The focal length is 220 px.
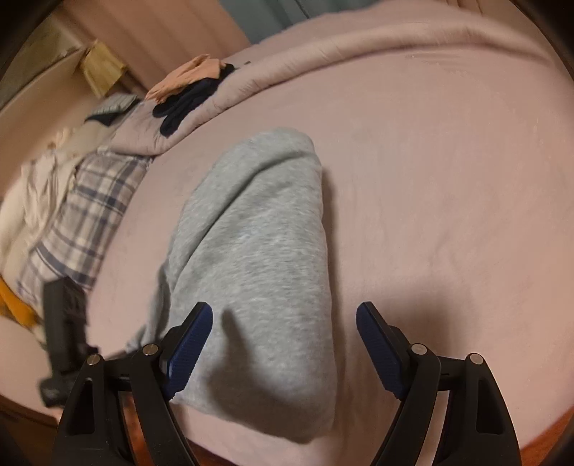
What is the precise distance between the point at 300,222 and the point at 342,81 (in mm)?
385

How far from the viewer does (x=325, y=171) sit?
0.774ft

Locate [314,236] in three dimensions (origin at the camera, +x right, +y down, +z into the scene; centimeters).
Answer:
(1.8, -0.7, 14.4)

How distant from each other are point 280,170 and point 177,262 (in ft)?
0.382

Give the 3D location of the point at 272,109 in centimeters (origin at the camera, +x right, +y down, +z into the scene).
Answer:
(-3.2, -29.7, 41.1)

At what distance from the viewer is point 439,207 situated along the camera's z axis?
15.5cm

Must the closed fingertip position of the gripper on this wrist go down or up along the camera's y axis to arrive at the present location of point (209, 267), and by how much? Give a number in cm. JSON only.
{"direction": "up", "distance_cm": 2.1}

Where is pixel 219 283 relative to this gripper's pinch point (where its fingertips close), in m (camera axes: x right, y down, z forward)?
(-0.047, -0.012, 0.017)

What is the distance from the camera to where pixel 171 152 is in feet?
2.140

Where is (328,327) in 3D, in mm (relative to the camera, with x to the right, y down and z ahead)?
(24, 46, 121)

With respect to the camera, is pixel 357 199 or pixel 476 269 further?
pixel 357 199

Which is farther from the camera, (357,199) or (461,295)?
(357,199)

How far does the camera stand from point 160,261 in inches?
13.06

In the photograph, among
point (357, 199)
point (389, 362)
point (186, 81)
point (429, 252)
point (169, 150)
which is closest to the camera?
point (389, 362)

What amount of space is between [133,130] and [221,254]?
0.903 m

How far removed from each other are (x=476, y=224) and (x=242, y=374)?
20.5cm

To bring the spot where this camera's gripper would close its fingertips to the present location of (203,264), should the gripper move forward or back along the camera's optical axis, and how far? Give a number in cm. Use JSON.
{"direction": "forward", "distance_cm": 2.9}

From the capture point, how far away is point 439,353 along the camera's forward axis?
106 millimetres

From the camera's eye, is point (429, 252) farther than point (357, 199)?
No

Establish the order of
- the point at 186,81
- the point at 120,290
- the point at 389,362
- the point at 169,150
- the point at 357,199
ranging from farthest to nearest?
the point at 169,150, the point at 186,81, the point at 120,290, the point at 357,199, the point at 389,362

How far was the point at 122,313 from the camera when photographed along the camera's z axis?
1.100 ft

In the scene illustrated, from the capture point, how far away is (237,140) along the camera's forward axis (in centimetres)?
40.7

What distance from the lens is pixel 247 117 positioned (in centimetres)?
45.3

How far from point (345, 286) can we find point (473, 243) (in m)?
0.110

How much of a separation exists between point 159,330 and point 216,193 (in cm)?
15.9

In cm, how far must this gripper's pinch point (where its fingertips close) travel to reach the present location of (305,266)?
2.7

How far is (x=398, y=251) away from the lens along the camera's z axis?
0.153m
